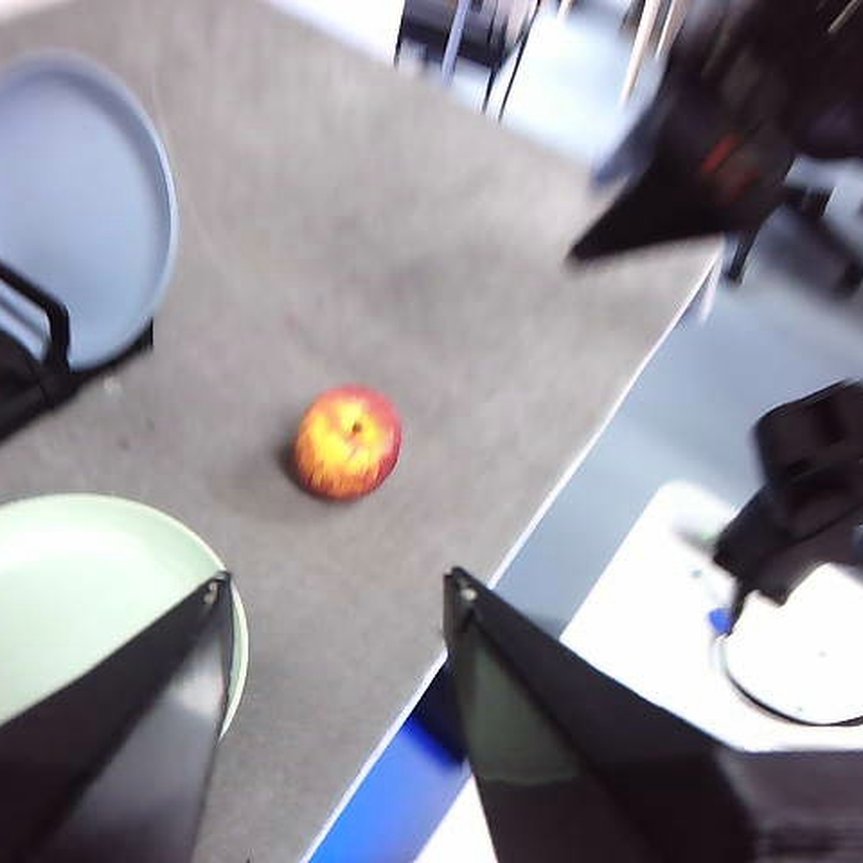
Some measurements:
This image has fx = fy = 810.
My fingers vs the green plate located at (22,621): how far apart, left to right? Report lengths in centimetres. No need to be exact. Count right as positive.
-18

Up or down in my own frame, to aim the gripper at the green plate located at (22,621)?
down

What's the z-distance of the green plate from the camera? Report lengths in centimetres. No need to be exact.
47

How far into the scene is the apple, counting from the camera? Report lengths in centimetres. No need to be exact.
52

